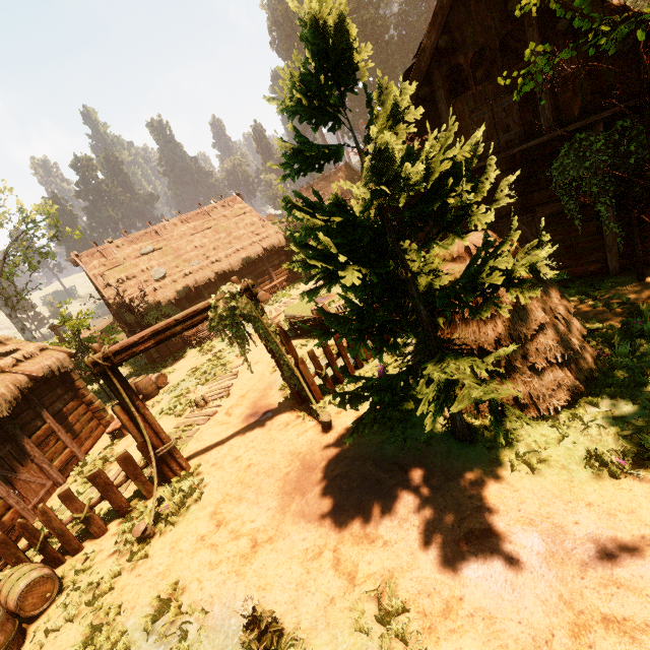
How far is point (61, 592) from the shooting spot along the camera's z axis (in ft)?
20.6

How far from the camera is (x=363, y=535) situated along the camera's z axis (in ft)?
16.8

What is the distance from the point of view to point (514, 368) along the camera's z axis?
5.65 m

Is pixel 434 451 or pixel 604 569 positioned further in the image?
pixel 434 451

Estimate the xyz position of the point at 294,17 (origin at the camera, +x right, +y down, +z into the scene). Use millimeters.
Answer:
(-5814, -57664, 61000)

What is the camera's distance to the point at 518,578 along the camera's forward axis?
3986 mm

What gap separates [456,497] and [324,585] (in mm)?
2320

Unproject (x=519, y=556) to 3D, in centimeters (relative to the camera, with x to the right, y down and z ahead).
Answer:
(247, 294, 413)

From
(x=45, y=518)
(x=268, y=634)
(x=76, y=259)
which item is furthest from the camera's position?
(x=76, y=259)

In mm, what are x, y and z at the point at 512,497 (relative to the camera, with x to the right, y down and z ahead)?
(2723, 2502, 4723)

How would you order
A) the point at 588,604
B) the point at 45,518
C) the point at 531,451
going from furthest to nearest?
1. the point at 45,518
2. the point at 531,451
3. the point at 588,604

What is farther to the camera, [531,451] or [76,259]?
[76,259]

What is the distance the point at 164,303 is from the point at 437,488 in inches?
760

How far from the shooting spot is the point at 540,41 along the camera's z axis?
7.09 meters

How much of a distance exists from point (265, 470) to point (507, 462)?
15.9 ft

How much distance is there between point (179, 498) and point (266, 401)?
3565mm

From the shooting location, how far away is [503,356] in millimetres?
5598

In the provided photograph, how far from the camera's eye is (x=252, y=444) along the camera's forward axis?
8.33 meters

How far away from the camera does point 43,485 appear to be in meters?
10.0

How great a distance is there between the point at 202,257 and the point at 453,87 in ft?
55.9

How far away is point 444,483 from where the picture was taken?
16.9 ft

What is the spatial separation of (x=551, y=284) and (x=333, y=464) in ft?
17.3
